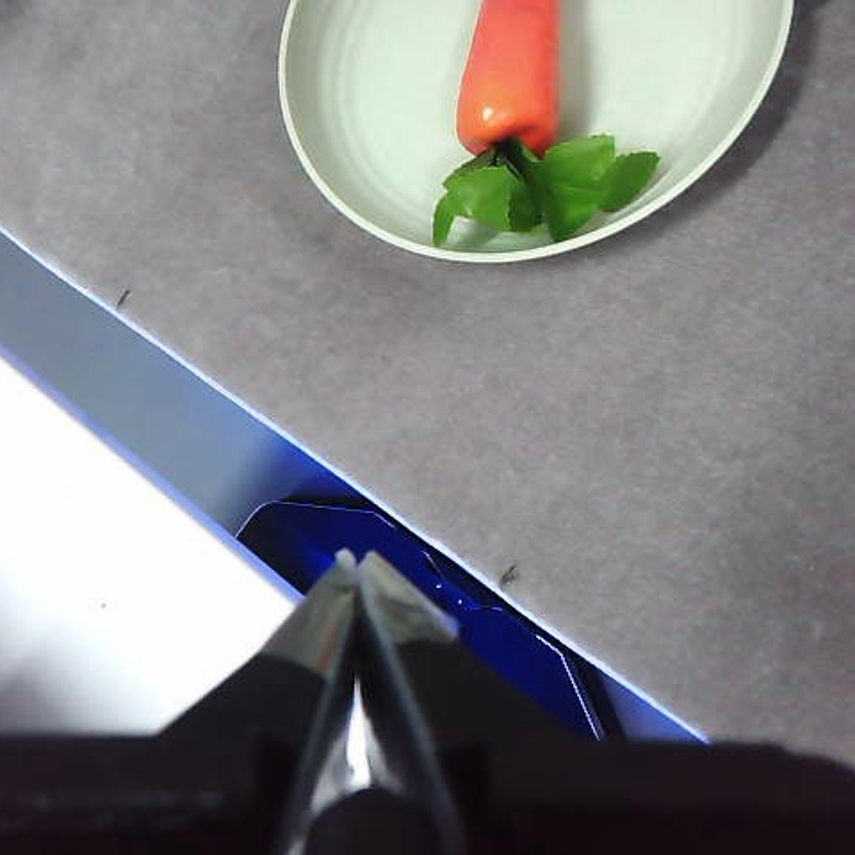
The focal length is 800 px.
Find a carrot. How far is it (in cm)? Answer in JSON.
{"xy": [512, 73], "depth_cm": 29.8}
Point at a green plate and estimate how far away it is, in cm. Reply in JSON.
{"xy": [362, 88], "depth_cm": 36.8}
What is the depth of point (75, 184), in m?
0.408
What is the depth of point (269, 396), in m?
0.351
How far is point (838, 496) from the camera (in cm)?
27.7
